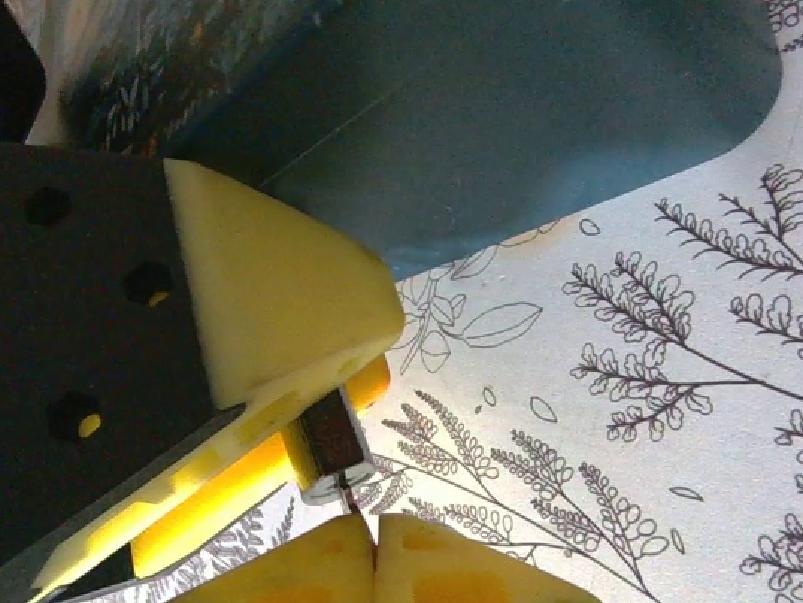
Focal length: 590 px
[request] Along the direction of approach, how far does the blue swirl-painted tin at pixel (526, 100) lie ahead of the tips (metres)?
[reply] ~0.015 metres
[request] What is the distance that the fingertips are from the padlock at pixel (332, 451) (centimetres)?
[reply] ~1.7 centimetres
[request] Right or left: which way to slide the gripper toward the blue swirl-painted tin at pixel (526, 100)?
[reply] right
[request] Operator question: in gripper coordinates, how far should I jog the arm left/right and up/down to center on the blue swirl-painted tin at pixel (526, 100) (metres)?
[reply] right: 0.021 metres / up: 0.066 metres
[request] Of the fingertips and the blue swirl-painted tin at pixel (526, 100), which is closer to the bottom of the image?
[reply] the fingertips
